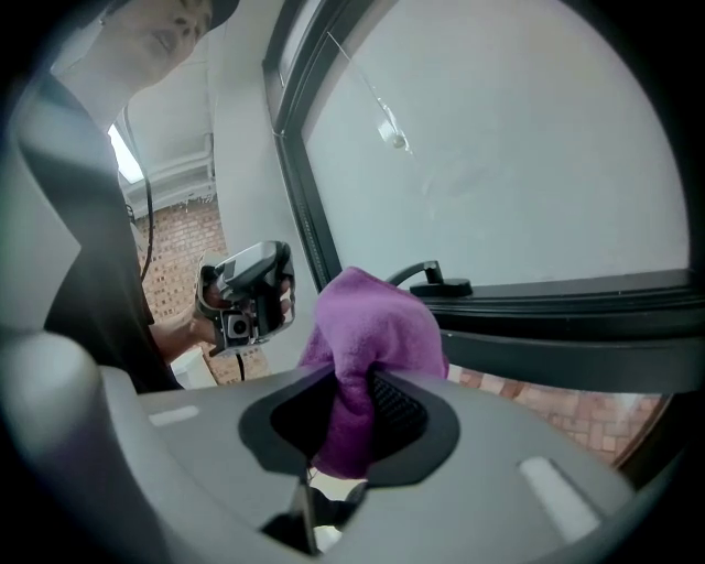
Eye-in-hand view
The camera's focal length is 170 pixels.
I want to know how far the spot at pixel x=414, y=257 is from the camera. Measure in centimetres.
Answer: The depth is 34.9 centimetres.
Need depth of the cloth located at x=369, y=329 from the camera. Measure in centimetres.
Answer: About 9.5 centimetres from the camera.
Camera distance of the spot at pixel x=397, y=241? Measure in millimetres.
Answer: I'd say 377 millimetres.
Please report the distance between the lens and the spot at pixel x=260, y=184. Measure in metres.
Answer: Estimated at 0.602 metres.
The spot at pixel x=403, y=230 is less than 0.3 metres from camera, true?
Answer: no
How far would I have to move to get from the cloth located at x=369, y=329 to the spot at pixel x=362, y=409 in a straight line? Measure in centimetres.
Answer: 5.0 centimetres
